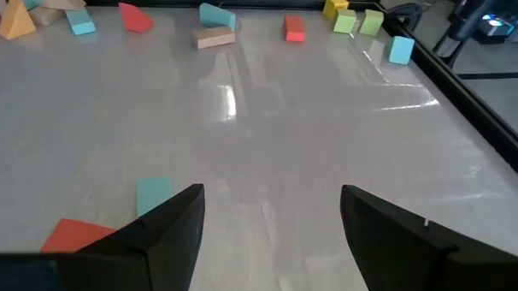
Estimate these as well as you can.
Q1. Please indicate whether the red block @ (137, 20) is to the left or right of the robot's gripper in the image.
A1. left

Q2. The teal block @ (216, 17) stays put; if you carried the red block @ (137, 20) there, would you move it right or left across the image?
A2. right

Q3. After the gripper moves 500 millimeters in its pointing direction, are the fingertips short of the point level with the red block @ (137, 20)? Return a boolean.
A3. false

